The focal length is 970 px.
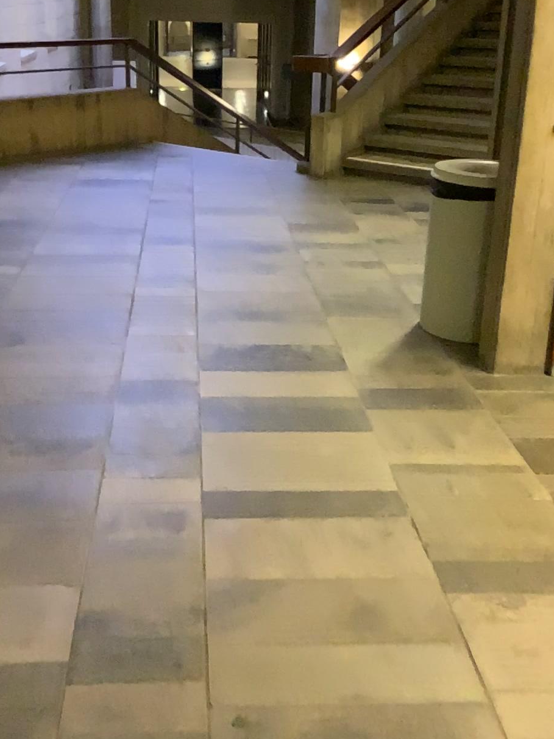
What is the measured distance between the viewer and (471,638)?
7.67 feet

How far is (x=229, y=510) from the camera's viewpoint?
9.29ft

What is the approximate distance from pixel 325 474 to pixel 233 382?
2.51ft

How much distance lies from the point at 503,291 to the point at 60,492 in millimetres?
1948

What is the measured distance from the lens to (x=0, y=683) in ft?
6.92

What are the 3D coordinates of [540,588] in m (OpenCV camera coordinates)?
(0.67, 0.56, 2.54)

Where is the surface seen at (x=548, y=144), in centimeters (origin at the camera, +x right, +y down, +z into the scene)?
(101, -83, 359)

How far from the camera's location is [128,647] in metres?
2.24

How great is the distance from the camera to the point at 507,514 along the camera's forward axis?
288 centimetres

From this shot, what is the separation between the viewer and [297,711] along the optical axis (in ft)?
6.82

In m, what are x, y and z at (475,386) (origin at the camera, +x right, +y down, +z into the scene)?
(0.77, 0.07, 3.79)

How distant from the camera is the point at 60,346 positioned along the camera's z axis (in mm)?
4002

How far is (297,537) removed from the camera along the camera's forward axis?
2713mm

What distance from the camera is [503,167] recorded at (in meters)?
3.86
